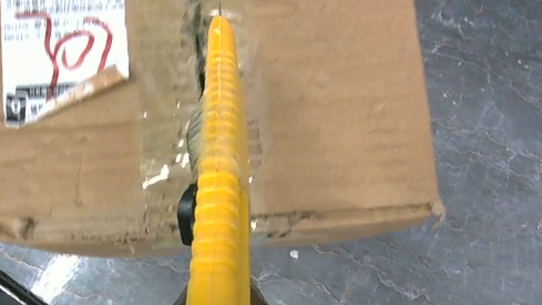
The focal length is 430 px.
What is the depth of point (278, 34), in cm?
18.0
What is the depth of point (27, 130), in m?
0.17
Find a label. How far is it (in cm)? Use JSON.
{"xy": [64, 24], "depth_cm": 17.7}
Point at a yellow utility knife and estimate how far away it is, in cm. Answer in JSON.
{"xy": [218, 170], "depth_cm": 8.8}
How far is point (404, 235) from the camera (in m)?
0.36
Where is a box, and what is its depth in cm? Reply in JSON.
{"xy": [339, 92], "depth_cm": 17.8}
